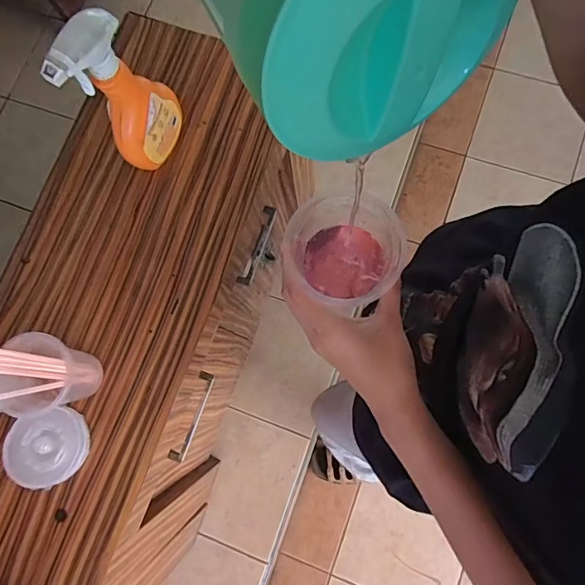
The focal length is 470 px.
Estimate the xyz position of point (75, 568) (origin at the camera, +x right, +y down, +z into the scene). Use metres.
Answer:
(-0.265, 0.336, 0.576)

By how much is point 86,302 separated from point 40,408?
0.150 meters

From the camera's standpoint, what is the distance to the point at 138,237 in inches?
25.17

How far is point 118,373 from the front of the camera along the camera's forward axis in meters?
0.611

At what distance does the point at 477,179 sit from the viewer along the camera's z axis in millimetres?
1328

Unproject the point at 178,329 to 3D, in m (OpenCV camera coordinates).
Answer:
(-0.152, 0.049, 0.624)

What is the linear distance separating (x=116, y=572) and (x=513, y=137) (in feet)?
4.375

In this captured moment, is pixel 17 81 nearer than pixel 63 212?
No

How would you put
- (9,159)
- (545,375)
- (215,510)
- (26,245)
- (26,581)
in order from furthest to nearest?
(9,159), (215,510), (26,245), (26,581), (545,375)

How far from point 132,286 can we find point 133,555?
1.225ft

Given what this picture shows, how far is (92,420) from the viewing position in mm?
600

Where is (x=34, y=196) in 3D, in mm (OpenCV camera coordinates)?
(-714, -266, 1281)

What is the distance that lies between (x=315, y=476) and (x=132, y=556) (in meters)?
0.624

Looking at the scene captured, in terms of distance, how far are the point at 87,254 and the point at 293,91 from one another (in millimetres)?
538

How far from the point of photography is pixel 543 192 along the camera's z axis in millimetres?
1299

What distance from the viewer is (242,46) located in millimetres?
193

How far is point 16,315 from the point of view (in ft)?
2.057

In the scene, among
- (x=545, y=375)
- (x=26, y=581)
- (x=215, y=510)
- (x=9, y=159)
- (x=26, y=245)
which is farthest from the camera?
(x=9, y=159)

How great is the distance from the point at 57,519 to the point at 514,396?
574 mm

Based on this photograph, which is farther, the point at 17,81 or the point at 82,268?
the point at 17,81

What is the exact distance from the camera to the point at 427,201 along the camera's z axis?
133.1cm

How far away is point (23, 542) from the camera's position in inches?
23.15

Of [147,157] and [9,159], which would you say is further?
[9,159]
